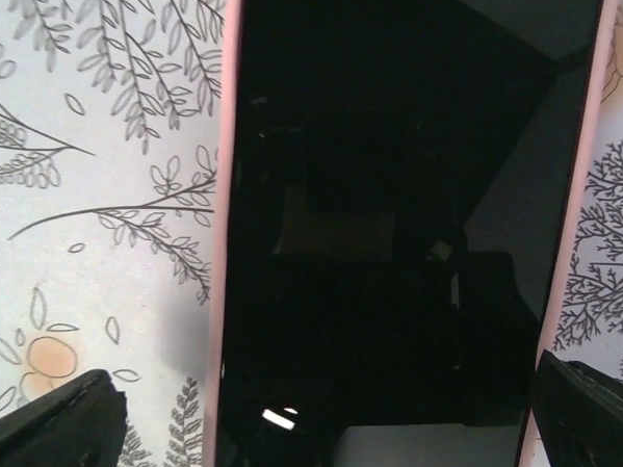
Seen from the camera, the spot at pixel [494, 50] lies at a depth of 94 millimetres.
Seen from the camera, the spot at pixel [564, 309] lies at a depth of 105 millimetres.
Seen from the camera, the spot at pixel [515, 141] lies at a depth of 97 millimetres.
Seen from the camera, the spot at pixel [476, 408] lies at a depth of 108 millimetres.
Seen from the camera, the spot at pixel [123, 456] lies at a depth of 118 millimetres.
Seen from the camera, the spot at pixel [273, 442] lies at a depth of 114 millimetres.
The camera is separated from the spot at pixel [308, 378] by 109 millimetres.
